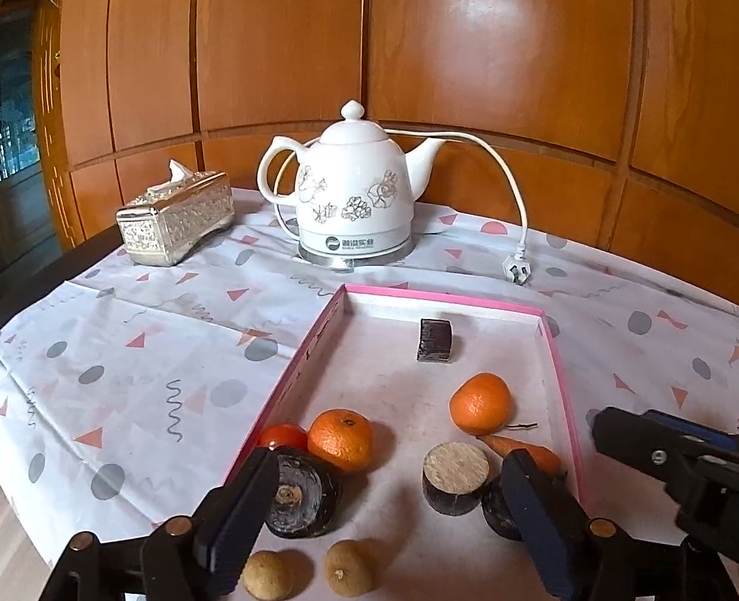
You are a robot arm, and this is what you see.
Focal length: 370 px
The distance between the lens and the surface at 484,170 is 19.6 in.
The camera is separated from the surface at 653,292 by 16.0 in.
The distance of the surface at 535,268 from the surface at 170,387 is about 17.5 in.
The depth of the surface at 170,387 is 10.6 in.
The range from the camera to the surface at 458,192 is 20.9 in.
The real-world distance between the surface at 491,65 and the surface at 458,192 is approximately 8.2 in.
